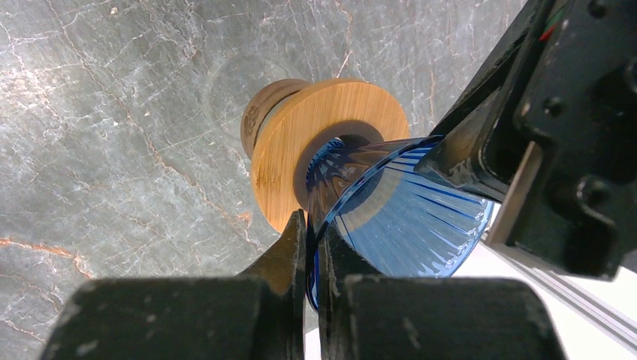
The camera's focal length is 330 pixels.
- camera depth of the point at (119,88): 24.1cm
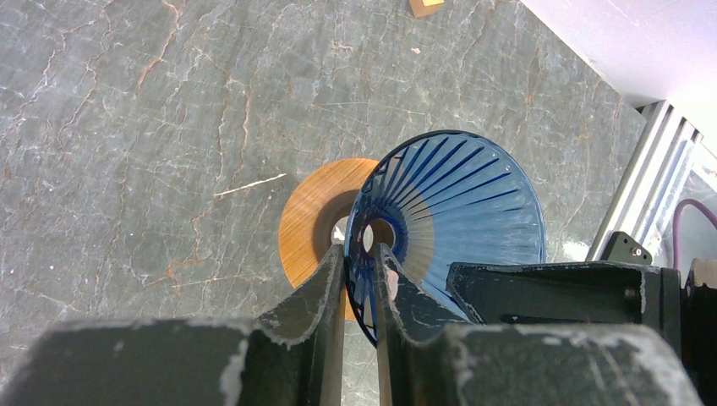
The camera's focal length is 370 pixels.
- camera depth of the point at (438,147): 17.2cm
